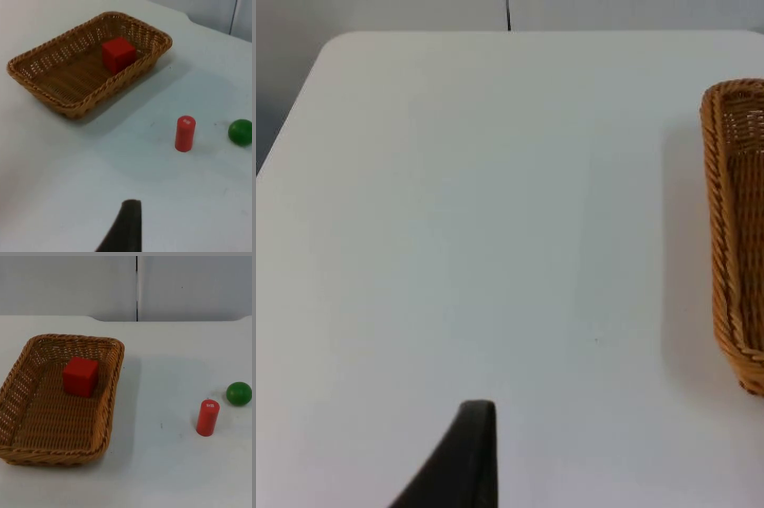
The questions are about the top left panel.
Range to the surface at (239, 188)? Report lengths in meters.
0.470 meters, roughly.
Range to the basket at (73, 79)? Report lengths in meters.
0.644 meters, roughly.
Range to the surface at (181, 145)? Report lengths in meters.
0.511 meters, roughly.
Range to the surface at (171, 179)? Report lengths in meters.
0.486 meters, roughly.
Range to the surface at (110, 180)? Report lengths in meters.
0.489 meters, roughly.
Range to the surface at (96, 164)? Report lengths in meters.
0.512 meters, roughly.
